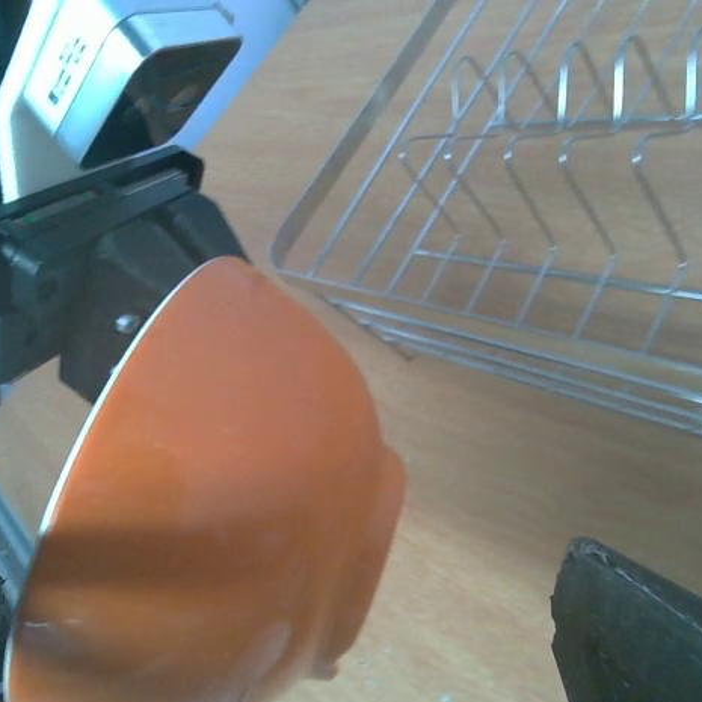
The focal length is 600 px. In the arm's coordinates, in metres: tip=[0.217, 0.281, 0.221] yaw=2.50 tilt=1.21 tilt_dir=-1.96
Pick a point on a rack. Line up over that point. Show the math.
Rack: at (545, 227)
Going straight down, the gripper lands at: (322, 593)
Error right in the picture ≈ 0.061 m
Error up in the picture ≈ 0.249 m
Picture right, in the arm's axes = (cos(yaw), sin(yaw)) = (cos(2.50), sin(2.50)) = (-0.801, 0.598)
Picture up, in the arm's axes = (-sin(yaw), cos(yaw)) = (-0.598, -0.801)
Move = error right · picture right + error up · picture up = 0.061 · (-0.801, 0.598) + 0.249 · (-0.598, -0.801) = (-0.198, -0.163) m
New position = tip + move = (0.217, 0.281) + (-0.198, -0.163) = (0.019, 0.118) m
Distance to move = √((-0.198)² + (-0.163)²) = 0.256 m
Lined up before moving (within 0.02 m)? 0.256 ≥ 0.02, so no
